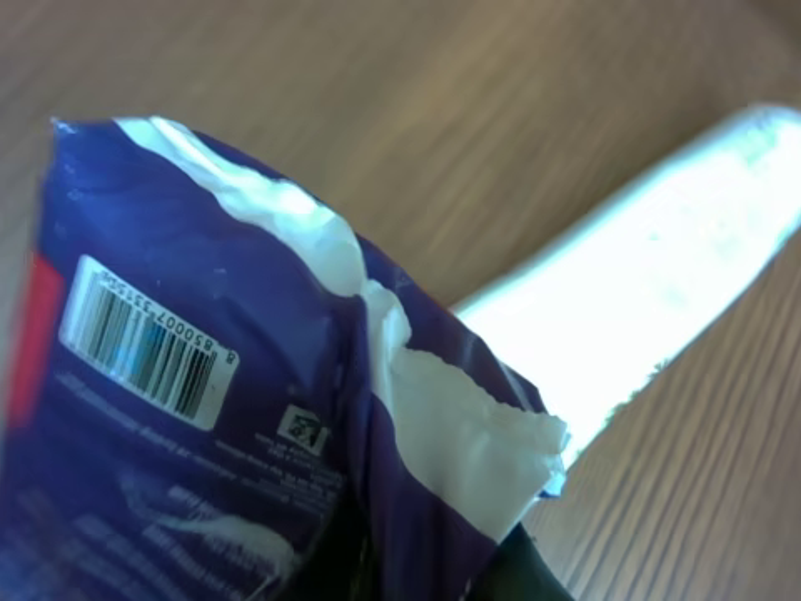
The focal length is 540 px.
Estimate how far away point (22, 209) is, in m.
0.17
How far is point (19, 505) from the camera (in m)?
0.16
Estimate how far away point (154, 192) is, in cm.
16.2
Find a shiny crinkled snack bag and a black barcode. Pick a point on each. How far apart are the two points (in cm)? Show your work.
Shiny crinkled snack bag: pixel (251, 383), depth ≈ 15.1 cm
Black barcode: pixel (144, 356), depth ≈ 15.5 cm
Offset in the image plane ≈ 3.3 cm
Depth offset = 15.5 - 15.1 = 0.4 cm
Total distance = √(offset in the image plane² + depth offset²) = √(3.3² + 0.4²) = 3.3 cm
